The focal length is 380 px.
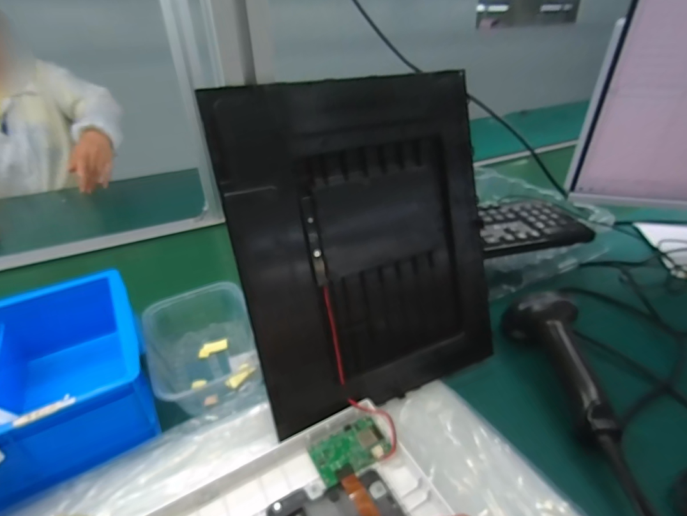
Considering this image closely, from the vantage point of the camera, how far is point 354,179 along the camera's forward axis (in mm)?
330

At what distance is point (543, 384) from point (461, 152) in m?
0.241

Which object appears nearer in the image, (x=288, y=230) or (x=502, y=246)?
(x=288, y=230)

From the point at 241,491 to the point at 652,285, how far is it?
1.844 feet

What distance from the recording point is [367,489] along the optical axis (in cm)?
30.1

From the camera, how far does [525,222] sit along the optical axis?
1.737ft

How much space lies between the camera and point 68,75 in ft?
3.350

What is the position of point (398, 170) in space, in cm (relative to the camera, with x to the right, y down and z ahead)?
(5.0, -7.9, 34.7)

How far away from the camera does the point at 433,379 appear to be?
0.394 m

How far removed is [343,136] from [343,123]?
0.40 inches

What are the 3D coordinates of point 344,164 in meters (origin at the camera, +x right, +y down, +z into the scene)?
(0.001, -0.079, 0.324)

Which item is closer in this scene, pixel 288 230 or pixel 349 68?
pixel 288 230

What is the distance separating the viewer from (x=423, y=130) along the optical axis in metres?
0.347

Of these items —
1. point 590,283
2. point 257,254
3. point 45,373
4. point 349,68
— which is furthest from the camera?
point 349,68

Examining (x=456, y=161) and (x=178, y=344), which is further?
(x=178, y=344)

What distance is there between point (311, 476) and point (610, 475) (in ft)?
0.783

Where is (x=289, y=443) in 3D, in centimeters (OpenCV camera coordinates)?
(-4.6, 15.8, 32.6)

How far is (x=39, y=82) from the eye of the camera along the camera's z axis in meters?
0.988

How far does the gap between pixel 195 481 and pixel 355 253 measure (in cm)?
23.2

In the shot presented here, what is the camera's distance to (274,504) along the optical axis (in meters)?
0.290

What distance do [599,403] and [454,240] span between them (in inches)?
7.38

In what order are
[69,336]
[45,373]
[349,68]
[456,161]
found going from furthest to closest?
[349,68]
[69,336]
[45,373]
[456,161]

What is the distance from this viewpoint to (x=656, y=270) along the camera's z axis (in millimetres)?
539
